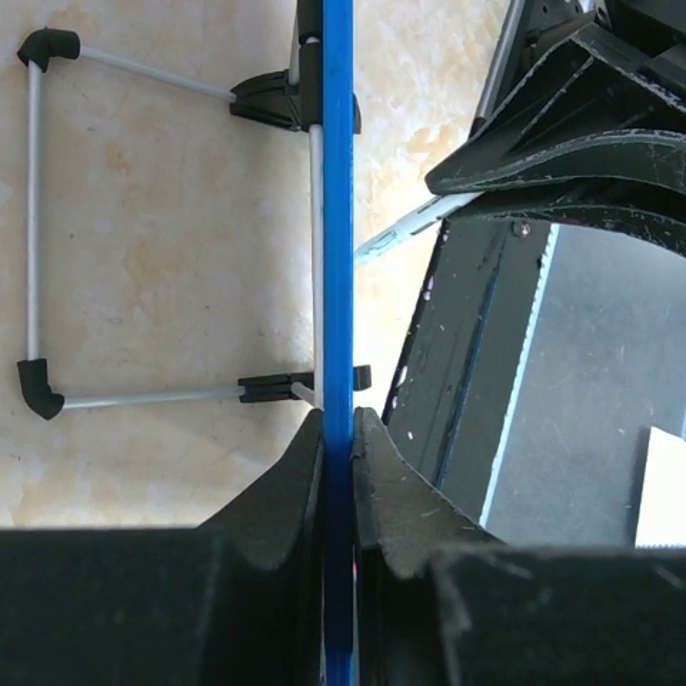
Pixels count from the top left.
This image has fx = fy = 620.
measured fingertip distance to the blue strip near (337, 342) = 3.8 centimetres
